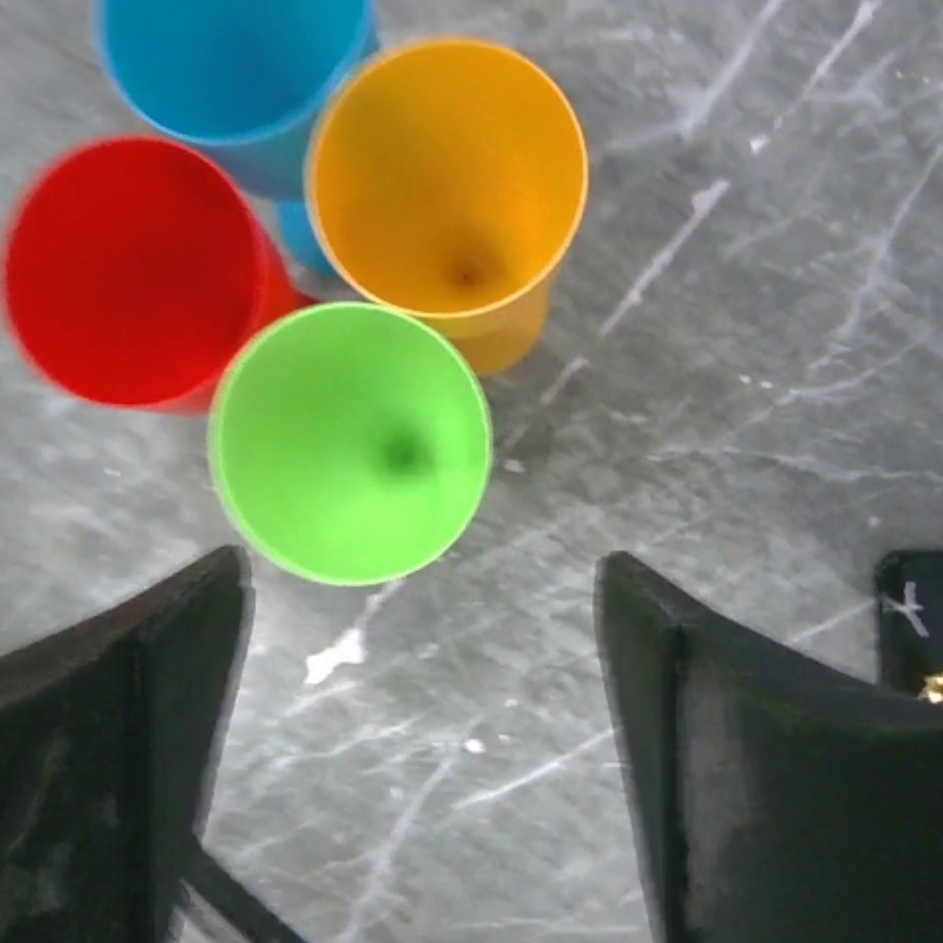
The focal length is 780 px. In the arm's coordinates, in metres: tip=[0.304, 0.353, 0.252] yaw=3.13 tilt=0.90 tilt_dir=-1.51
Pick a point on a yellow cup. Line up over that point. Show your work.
Yellow cup: at (448, 153)
Going straight down, the gripper lands at: (462, 534)
Error right in the picture ~ -0.010 m
Error up in the picture ~ 0.133 m
Picture right, in the arm's axes = (cos(yaw), sin(yaw)) = (cos(3.13), sin(3.13)) = (-1.000, 0.012)
Picture up, in the arm's axes = (-sin(yaw), cos(yaw)) = (-0.012, -1.000)
Move = error right * picture right + error up * picture up = -0.010 * (-1.000, 0.012) + 0.133 * (-0.012, -1.000) = (0.008, -0.133) m
Goal = tip + move = (0.304, 0.353) + (0.008, -0.133) = (0.312, 0.220) m
Length of the move = sqrt(0.008**2 + (-0.133)**2) = 0.133 m
Lined up before moving (within 0.02 m)? 0.133 >= 0.02, so no
